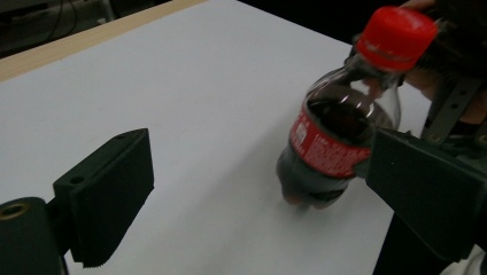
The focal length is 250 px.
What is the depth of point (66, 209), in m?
0.062
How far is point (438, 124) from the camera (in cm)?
15.3
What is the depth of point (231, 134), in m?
0.313
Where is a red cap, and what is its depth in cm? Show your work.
Location: (396, 38)
Edges: (369, 22), (422, 53)
Span in the image = sqrt((422 - 369)^2 + (53 - 22)^2) = 61 px
Actual span: about 2.8 cm
Distance = focal length * actual span / span in the image = 250 * 2.8 / 61 = 11.5 cm
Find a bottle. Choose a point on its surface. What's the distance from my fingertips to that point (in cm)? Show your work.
Where the fingertips would meet: at (265, 142), depth: about 11.2 cm
Bottle: at (350, 103), depth: about 14.9 cm
Ahead = object depth - fingertip depth = 14.9 - 11.2 = 3.7 cm
Right of the fingertips: about 5.4 cm
Down from the fingertips: about -2.2 cm
Straight-line distance = sqrt(ahead^2 + right^2 + down^2) = sqrt(3.7^2 + 5.4^2 + (-2.2)^2) = 6.9 cm
